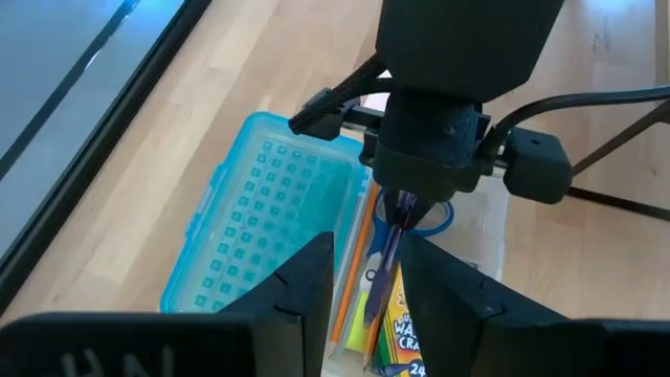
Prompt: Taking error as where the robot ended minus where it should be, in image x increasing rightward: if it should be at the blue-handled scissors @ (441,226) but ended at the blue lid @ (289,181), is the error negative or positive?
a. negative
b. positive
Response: a.

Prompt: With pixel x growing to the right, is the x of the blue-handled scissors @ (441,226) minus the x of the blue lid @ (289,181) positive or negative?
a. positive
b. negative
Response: a.

